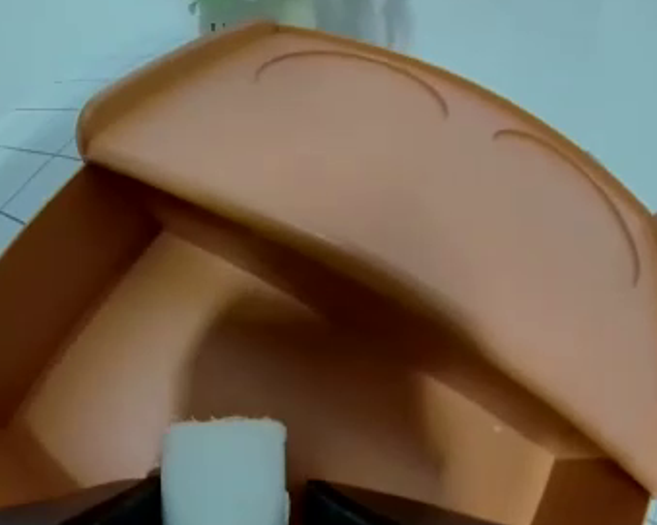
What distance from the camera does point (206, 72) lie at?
125 mm

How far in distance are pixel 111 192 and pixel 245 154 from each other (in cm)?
6.3

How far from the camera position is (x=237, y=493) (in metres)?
0.065

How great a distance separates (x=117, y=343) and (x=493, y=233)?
15.3 centimetres

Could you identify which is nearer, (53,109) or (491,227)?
(491,227)

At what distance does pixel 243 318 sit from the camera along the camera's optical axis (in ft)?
0.407

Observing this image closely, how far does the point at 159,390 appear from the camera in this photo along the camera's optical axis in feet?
0.325

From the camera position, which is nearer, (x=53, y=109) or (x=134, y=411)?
(x=134, y=411)

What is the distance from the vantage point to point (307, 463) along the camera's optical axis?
9.6 centimetres

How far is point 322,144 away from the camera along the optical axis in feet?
0.338

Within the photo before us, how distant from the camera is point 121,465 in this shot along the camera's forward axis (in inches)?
3.06

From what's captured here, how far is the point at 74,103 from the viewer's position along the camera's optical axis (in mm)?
238

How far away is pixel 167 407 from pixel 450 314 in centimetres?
10.7

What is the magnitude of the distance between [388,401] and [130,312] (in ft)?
0.408

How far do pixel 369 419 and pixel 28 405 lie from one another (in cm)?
16.1

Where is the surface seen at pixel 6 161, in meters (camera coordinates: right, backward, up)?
(-0.286, -0.175, 0.122)

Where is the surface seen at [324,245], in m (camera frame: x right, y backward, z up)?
(-0.001, -0.079, 0.005)

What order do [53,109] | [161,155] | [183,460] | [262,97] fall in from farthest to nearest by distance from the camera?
[53,109], [262,97], [161,155], [183,460]

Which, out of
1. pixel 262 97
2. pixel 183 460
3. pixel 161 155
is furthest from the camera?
pixel 262 97

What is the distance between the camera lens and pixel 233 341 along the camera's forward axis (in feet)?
0.385

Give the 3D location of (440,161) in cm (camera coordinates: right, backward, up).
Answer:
(4.1, -11.1, 3.7)

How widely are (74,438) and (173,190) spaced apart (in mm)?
114

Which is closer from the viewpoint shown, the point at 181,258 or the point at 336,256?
the point at 336,256
